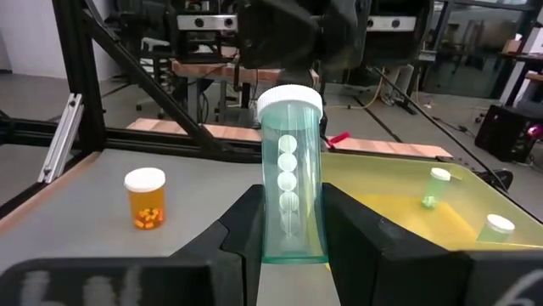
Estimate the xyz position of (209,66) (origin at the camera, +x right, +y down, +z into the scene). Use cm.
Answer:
(-31.9, -44.0, 145.0)

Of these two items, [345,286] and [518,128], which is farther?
[518,128]

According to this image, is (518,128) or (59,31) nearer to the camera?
(59,31)

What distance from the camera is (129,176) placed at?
12.86 inches

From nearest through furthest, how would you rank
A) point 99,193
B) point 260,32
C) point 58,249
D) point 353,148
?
point 260,32, point 58,249, point 99,193, point 353,148

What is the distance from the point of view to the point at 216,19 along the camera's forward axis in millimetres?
187

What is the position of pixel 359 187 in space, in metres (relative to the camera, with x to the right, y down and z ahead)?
(0.148, 0.060, 0.457)

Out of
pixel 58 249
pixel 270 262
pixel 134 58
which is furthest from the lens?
pixel 134 58

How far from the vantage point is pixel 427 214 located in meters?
0.42

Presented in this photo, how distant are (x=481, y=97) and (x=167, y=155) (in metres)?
5.34

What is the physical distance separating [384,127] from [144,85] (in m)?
2.87

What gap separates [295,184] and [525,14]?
559.7cm

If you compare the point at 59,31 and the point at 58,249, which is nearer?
the point at 58,249

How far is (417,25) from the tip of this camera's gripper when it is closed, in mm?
171

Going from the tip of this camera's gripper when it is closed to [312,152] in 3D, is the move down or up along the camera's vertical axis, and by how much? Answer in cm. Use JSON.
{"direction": "up", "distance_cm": 1.8}

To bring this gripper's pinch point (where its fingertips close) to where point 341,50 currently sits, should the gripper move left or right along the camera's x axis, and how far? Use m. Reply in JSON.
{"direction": "right", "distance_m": 0.028}

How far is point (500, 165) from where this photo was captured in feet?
8.57

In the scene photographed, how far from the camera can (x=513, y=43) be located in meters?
3.33

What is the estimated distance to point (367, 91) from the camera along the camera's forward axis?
13.971 feet

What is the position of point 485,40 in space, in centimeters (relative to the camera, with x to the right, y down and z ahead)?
(323.1, -164.9, 409.5)

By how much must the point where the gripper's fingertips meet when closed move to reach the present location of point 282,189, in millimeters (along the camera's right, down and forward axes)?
(-6, -5, -12)

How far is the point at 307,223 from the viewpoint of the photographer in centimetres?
9.3

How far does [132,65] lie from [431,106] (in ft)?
14.88

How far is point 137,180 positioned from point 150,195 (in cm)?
2.4

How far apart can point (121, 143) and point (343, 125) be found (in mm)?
2804

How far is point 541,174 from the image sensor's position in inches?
98.50

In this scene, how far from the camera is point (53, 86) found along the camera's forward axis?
10.918ft
